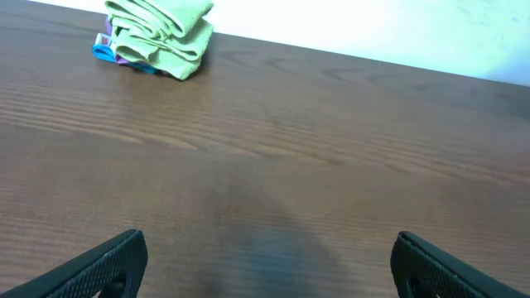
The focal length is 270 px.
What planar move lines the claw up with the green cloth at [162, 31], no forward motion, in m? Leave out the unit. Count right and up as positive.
-0.142, 0.056
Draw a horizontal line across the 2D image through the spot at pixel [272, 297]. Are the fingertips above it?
yes
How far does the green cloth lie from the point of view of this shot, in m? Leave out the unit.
0.362
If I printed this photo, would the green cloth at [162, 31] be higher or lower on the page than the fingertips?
higher
